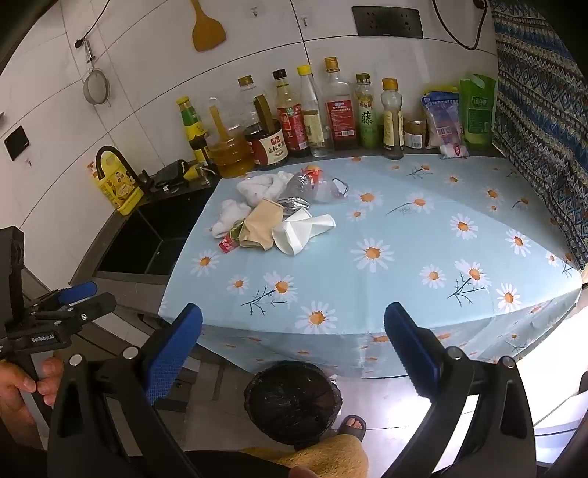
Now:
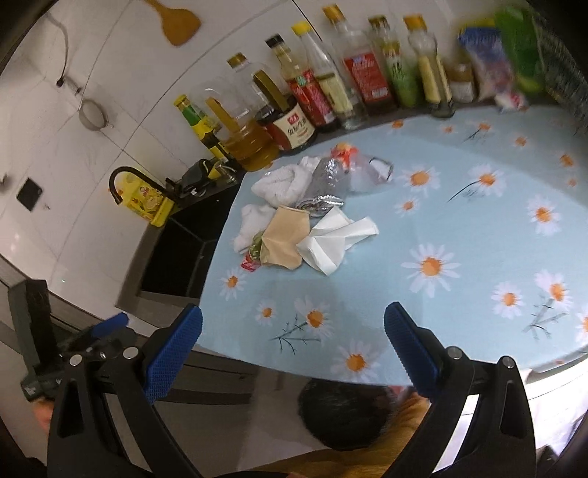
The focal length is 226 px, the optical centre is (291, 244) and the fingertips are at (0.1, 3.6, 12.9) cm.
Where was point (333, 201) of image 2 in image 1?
[301, 204]
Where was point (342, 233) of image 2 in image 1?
[310, 221]
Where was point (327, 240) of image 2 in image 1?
[298, 225]
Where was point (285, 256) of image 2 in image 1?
[261, 238]
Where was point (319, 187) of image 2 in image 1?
[292, 192]
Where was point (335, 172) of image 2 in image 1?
[306, 183]
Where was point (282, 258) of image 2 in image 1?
[259, 238]
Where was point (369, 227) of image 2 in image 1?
[329, 220]
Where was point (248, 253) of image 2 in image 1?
[228, 235]
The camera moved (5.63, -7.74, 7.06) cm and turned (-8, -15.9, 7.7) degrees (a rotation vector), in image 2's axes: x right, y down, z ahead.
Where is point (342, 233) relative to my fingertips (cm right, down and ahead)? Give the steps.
Same point in image 1: (310, 221)
Lens distortion: small
Without the rotation = (310, 221) rotated by (8, 15.9, -7.7) degrees = (372, 179)
Parallax in y = 179 - 233 = -54 px
Pixels from centre = 179 - 244 = -65 px
Depth = (focal length * move down - pixels from centre * move ahead) / parallax = (226 * (-7.74) - (-65) * 7.06) / (-54) = (-1749.24 - (-458.9)) / (-54) = -1290.34 / (-54) = 23.9 cm
Right of the camera = (x - centre x) * depth / focal length = (342 - 291) * 23.9 / 226 = 5.4 cm
Down from the camera = (y - centre y) * depth / focal length = (233 - 244) * 23.9 / 226 = -1.2 cm
Offset = (right, down, depth) - fingertips = (5.4, -1.2, 23.9) - (0.1, 3.6, 12.9) = (5.3, -4.8, 11.0) cm
Would the fingertips close on that exact spot? no
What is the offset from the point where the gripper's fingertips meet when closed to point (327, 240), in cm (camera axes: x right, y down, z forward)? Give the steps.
Same point in image 1: (298, 225)
Lens distortion: small
Without the rotation = (298, 225) rotated by (8, 15.9, -7.7) degrees = (359, 186)
Parallax in y = 186 - 240 = -54 px
Pixels from centre = 186 - 244 = -58 px
Depth = (focal length * move down - pixels from centre * move ahead) / parallax = (226 * (-7.74) - (-58) * 7.06) / (-54) = (-1749.24 - (-409.48)) / (-54) = -1339.76 / (-54) = 24.8 cm
Right of the camera = (x - centre x) * depth / focal length = (327 - 291) * 24.8 / 226 = 4.0 cm
Down from the camera = (y - centre y) * depth / focal length = (240 - 244) * 24.8 / 226 = -0.4 cm
Offset = (right, down, depth) - fingertips = (4.0, -0.4, 24.8) - (0.1, 3.6, 12.9) = (3.9, -4.0, 11.9) cm
Would the fingertips close on that exact spot? no
